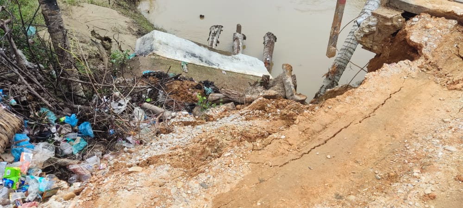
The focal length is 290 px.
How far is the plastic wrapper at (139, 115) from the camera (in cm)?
389.6
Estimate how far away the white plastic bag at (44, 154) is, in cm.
288.3
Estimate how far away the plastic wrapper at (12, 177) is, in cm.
246.9
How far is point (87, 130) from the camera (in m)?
3.293
